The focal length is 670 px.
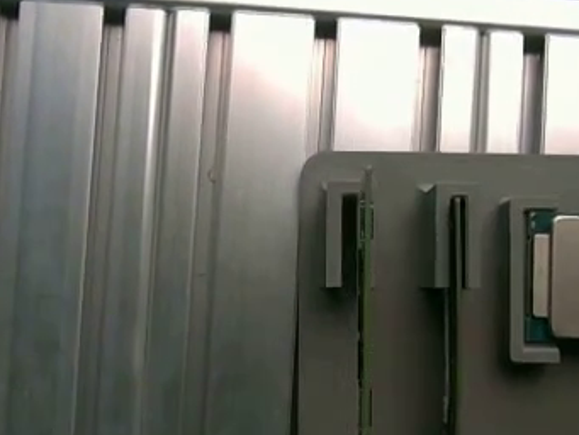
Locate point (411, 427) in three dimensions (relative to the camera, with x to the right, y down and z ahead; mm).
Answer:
(44, 75, 232)

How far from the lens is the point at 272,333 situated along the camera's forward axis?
245 mm

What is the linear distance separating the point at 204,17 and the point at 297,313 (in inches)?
4.60

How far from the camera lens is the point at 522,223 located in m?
0.230

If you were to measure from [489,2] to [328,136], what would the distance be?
81mm

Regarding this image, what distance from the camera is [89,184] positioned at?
0.255 metres

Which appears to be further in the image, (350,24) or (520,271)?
(350,24)

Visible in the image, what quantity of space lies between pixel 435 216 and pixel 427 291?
0.032m

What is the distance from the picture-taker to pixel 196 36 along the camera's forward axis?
260mm

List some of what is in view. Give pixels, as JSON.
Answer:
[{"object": "ram", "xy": [365, 345]}]

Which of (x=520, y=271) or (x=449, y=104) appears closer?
(x=520, y=271)

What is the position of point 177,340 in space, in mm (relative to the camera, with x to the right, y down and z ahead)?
(-41, 46, 247)

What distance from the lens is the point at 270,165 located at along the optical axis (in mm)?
252

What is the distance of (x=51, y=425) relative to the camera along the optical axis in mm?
245

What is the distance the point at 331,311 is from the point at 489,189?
7.3cm

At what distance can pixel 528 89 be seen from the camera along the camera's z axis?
0.256 metres

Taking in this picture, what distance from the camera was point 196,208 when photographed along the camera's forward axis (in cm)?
25.3
